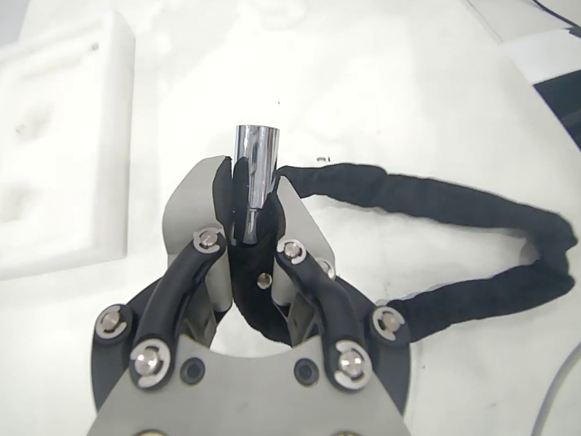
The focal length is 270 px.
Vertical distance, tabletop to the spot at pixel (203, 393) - 153 millimeters
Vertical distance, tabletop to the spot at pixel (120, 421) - 159 millimeters
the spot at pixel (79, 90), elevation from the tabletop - 31 millimeters
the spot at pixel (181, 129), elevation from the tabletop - 0 millimeters
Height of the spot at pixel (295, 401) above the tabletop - 150 millimeters
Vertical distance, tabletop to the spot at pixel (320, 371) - 146 millimeters
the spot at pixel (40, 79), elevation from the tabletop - 28 millimeters
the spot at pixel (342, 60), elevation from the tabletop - 0 millimeters
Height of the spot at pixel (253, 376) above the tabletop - 150 millimeters
